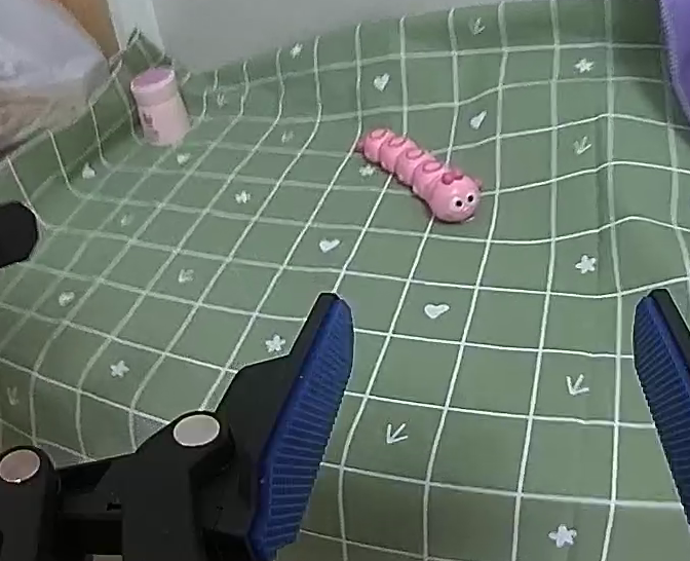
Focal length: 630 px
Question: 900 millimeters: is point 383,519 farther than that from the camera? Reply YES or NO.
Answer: NO

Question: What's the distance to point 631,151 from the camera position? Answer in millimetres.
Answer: 451 millimeters

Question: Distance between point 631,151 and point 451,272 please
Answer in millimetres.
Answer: 171 millimeters

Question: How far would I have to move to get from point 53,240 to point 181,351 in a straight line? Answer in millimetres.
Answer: 197 millimeters

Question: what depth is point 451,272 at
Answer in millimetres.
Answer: 471 millimeters

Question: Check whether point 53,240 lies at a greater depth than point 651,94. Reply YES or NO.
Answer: YES

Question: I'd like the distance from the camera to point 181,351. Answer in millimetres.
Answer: 467 millimeters

